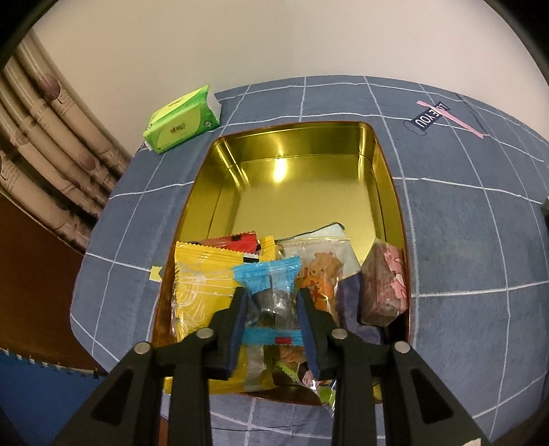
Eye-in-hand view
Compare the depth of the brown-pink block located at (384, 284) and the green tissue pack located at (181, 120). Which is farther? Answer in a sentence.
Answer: The green tissue pack is deeper.
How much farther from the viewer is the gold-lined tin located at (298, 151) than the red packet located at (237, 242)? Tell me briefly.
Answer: Looks like 64 millimetres.
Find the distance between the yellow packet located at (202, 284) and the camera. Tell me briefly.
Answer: Depth: 125 millimetres.
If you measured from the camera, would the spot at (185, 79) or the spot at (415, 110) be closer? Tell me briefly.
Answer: Going with the spot at (415, 110).
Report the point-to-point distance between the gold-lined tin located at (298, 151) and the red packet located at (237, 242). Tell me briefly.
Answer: approx 134 millimetres
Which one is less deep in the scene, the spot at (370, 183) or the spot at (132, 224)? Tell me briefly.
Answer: the spot at (370, 183)
